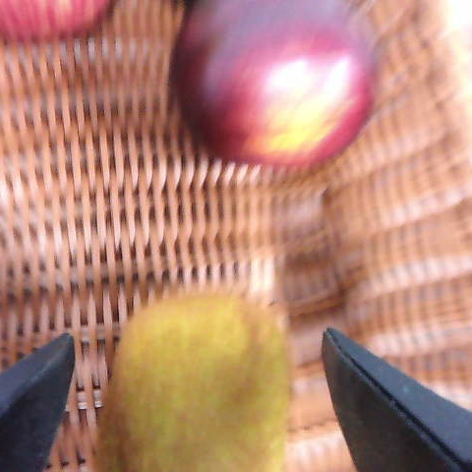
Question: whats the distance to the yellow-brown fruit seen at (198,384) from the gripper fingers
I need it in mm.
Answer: 16 mm

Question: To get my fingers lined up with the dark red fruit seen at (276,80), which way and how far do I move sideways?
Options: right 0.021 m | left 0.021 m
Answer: right 0.021 m

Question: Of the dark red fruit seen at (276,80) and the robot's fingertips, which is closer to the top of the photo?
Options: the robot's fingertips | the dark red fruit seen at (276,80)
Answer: the dark red fruit seen at (276,80)

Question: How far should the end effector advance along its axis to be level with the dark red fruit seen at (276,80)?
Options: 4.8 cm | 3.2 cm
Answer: 3.2 cm

